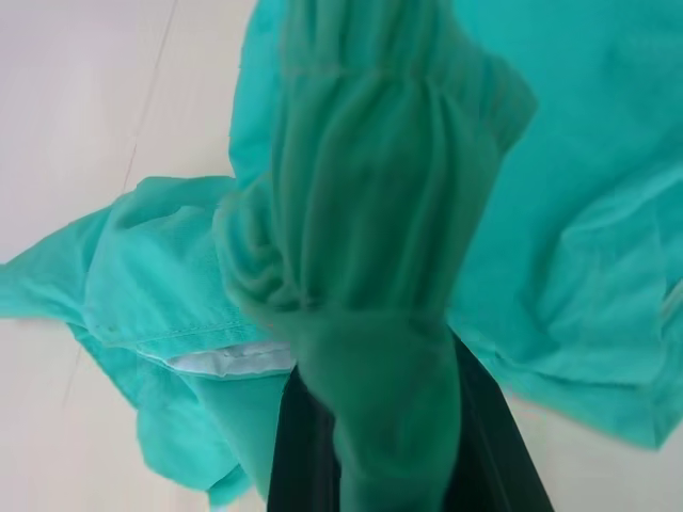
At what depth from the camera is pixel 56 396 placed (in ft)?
0.733

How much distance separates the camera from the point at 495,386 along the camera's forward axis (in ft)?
0.233

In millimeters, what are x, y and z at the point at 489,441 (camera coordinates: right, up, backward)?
(22, -27, -62)

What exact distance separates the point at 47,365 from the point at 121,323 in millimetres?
132

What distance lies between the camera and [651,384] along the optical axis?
141 mm

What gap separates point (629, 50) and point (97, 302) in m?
0.213

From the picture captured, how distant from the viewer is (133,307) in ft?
0.445

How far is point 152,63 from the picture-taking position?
0.294 meters

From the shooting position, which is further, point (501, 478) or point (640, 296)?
point (640, 296)

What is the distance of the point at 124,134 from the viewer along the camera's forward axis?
0.910 ft

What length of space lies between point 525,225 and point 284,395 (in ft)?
0.383

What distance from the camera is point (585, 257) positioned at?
0.148 meters

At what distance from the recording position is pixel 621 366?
0.470ft

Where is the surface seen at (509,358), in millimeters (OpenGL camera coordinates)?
(59, -35, -148)

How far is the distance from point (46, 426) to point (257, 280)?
0.218m

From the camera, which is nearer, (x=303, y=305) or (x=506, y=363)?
(x=303, y=305)

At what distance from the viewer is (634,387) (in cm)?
14.4

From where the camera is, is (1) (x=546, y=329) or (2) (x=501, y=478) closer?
(2) (x=501, y=478)

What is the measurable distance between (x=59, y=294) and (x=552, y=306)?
202mm

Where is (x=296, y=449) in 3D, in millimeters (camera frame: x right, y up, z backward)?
(-7, -28, -63)

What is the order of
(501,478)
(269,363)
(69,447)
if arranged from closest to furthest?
(501,478), (269,363), (69,447)

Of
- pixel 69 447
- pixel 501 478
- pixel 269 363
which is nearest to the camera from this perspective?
pixel 501 478
